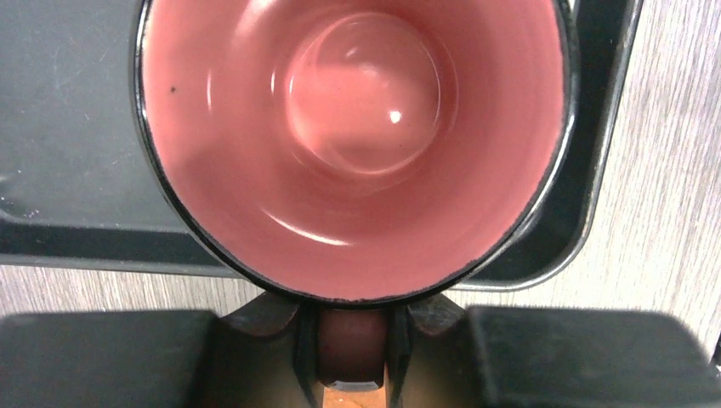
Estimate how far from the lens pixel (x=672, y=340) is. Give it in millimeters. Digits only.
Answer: 32
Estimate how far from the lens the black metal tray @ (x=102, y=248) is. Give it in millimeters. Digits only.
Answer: 198
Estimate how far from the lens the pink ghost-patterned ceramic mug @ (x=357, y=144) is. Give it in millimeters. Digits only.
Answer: 123
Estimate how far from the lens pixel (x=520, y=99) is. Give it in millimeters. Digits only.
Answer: 80
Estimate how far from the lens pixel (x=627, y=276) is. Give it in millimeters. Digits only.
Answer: 205
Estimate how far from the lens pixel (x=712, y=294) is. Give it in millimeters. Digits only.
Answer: 206
